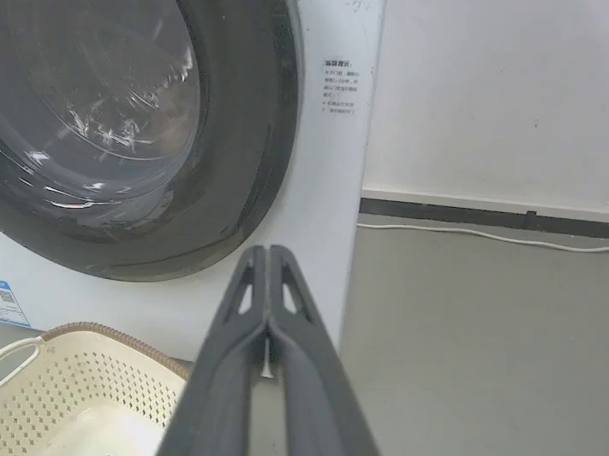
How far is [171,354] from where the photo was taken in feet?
2.12

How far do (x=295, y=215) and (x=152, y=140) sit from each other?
189mm

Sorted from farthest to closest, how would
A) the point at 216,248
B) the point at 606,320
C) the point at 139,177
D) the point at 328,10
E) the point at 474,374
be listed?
the point at 606,320, the point at 474,374, the point at 139,177, the point at 216,248, the point at 328,10

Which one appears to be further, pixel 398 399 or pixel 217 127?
pixel 398 399

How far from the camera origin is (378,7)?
336 mm

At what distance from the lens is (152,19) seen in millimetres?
395

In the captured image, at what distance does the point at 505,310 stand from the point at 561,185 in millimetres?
334

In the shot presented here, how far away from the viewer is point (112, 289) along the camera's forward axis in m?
0.58

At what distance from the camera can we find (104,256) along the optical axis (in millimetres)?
482

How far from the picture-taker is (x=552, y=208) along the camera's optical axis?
0.98m

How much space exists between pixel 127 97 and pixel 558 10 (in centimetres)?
76.4

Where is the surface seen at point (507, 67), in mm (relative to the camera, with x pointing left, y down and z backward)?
(-386, -308, -842)

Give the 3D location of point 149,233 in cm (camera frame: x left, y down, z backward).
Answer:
(17.3, 0.7, -45.0)

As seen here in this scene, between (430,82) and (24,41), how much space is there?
72.3cm

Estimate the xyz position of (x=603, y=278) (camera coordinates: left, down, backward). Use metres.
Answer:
(-0.606, 0.104, -0.904)

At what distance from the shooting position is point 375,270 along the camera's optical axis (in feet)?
2.97

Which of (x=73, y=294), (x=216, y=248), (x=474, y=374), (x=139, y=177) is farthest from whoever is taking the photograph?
(x=474, y=374)

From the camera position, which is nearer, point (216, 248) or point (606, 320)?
point (216, 248)

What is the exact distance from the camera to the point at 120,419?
1.927 feet

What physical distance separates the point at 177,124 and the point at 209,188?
10.1 cm

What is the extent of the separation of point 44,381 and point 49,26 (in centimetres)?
45.4

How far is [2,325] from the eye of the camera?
0.72 m
